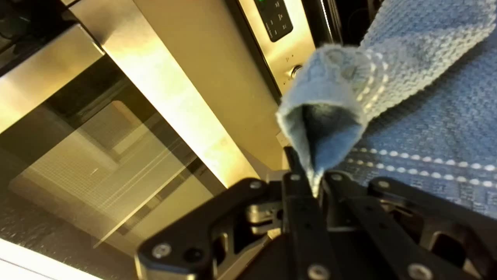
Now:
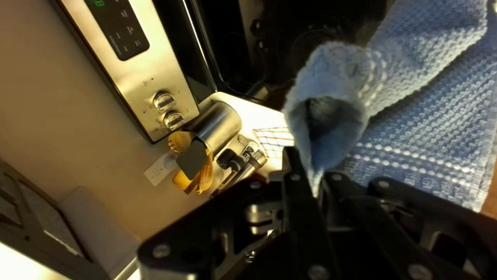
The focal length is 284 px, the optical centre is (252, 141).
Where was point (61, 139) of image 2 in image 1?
[226, 106]
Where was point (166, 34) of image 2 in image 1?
[306, 17]
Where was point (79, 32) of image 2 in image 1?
[247, 22]
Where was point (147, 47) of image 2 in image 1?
[291, 29]
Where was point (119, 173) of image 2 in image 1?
[259, 135]
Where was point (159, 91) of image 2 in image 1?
[296, 65]
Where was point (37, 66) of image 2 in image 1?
[216, 51]
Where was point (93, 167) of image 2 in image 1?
[243, 128]
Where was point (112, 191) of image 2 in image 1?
[253, 149]
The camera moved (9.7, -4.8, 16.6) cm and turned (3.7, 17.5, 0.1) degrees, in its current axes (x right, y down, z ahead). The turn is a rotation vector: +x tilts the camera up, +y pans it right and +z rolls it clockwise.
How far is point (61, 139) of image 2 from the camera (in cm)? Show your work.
Match in image 1: (226, 106)
Lens distortion: small
Without the rotation = (226, 106) rotated by (-3.7, -17.5, -0.1) degrees = (133, 123)
Disparity in x = 133 - 61 = 72 px
Pixels from centre = 133 - 252 = -119 px
Depth = (focal length × move right - pixels from centre × move ahead) / disparity = (284 × 9.7 - (-119) × 16.6) / 72 = (2754.8 - (-1975.4)) / 72 = 4730.2 / 72 = 65.7 cm
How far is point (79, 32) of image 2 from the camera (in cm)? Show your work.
Match in image 1: (247, 22)
Lens distortion: small
Without the rotation = (247, 22) rotated by (-3.7, -17.5, -0.1) degrees = (158, 38)
Disparity in x = 158 - 79 = 79 px
Pixels from centre = 158 - 252 = -94 px
Depth = (focal length × move right - pixels from centre × move ahead) / disparity = (284 × 9.7 - (-94) × 16.6) / 79 = (2754.8 - (-1560.4)) / 79 = 4315.2 / 79 = 54.6 cm
